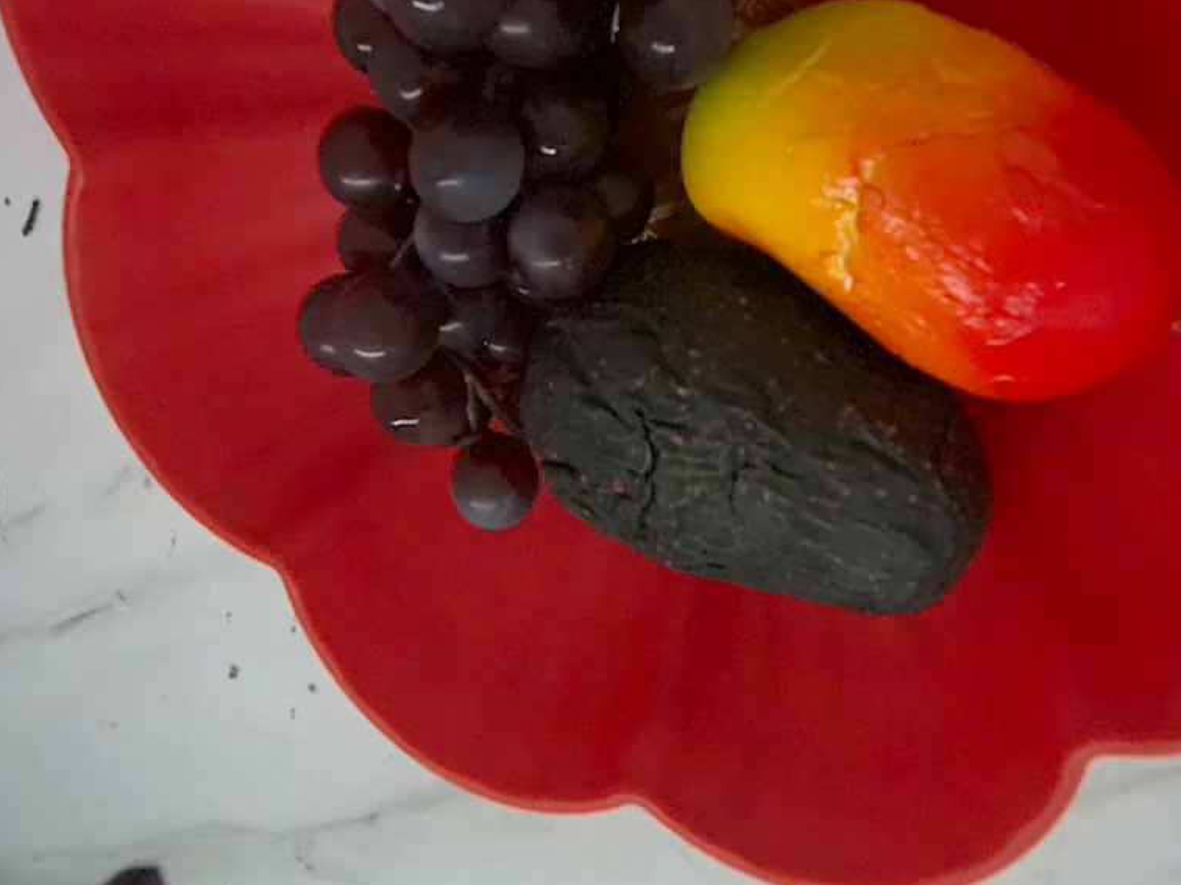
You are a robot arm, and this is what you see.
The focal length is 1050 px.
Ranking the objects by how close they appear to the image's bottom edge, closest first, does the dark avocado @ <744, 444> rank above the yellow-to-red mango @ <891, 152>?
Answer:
yes
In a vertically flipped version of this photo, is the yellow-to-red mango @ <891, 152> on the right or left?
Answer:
right
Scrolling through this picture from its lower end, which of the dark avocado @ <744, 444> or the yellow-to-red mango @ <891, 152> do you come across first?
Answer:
the dark avocado
